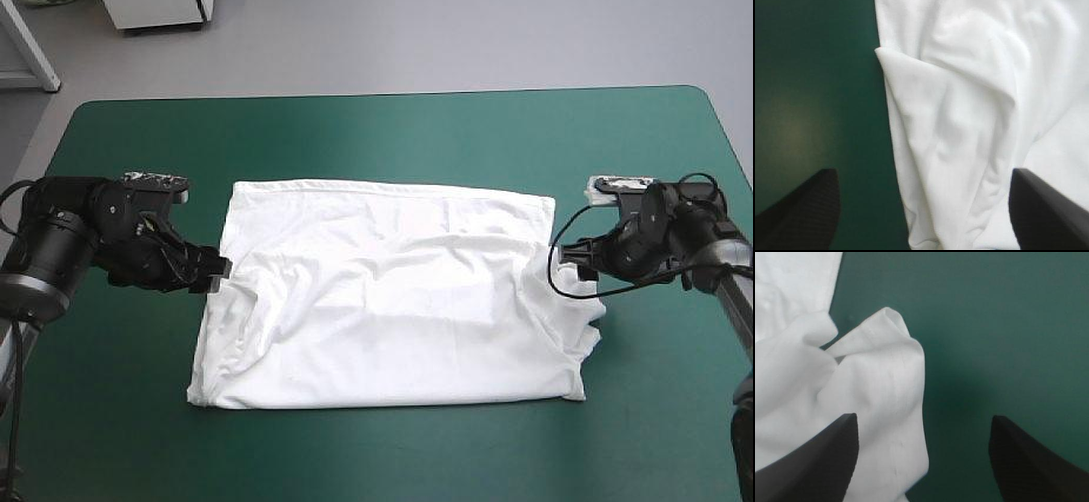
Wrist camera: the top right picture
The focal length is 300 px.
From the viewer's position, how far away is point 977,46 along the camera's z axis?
0.25 meters

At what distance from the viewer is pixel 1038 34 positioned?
9.84 inches

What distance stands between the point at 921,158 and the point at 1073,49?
15.9cm

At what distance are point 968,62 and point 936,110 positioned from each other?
48 mm

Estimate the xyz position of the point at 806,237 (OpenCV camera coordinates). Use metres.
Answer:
(-0.035, 0.034, 0.093)

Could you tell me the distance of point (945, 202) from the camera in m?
0.23

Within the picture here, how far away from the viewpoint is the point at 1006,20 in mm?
247

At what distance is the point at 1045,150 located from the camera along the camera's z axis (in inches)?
10.38

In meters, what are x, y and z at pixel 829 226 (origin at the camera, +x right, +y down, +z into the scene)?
(-0.033, 0.037, 0.111)

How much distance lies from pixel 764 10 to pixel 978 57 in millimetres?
176

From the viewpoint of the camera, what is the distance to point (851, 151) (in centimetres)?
25.3

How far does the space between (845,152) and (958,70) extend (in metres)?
0.12

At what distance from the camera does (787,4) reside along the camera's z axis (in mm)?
235

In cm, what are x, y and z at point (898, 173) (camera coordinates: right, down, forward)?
(-2.0, 4.2, 25.6)

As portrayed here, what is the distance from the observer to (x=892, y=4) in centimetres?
23.8

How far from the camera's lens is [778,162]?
0.823 ft

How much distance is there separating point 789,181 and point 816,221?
0.17m

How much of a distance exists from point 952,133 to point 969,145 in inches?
0.67
